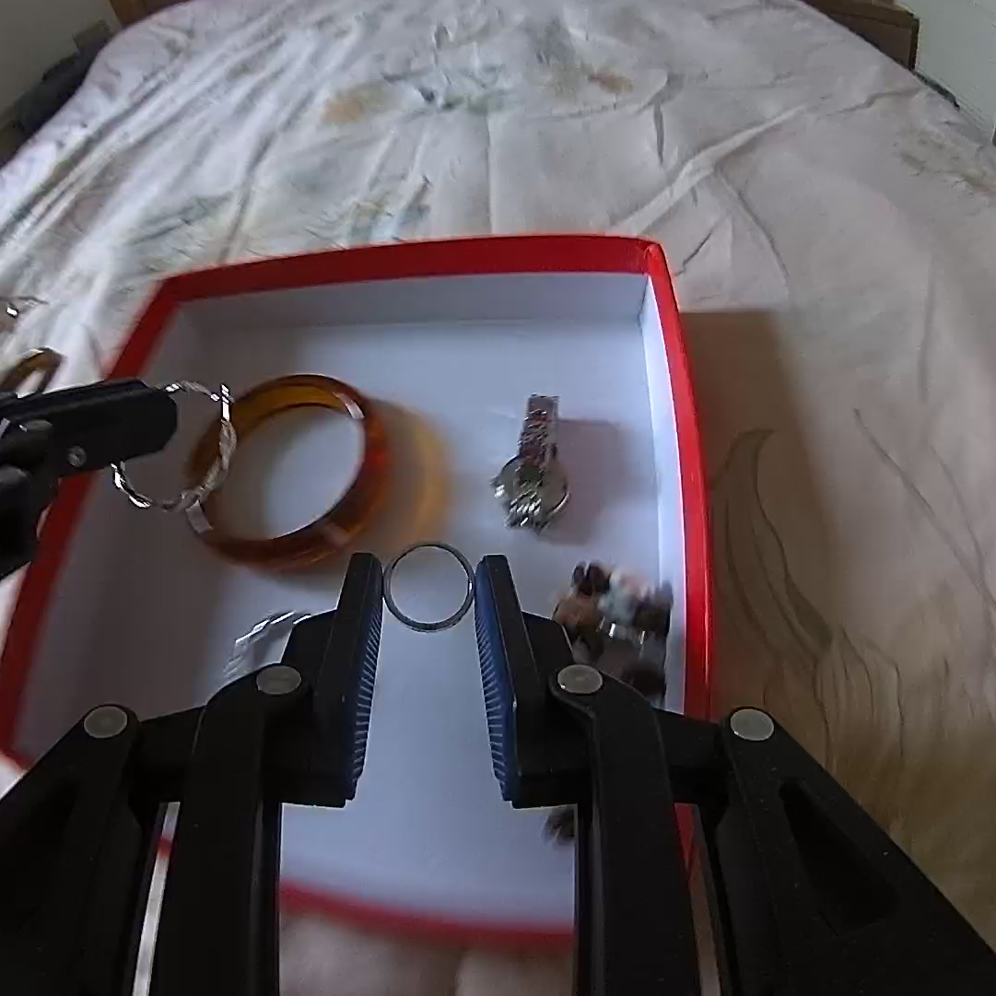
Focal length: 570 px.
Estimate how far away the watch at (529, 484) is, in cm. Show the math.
Real size ≈ 3.4 cm
Edges: (522, 422), (535, 530)
Size in pixels = √((535 − 522)² + (530 − 422)²) = 109 px
Depth = focal length × real size ÷ size in pixels = 570 × 3.4 ÷ 109 = 17.8 cm
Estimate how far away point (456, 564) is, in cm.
18.0
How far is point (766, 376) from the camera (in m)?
0.17
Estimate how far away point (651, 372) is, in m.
0.18
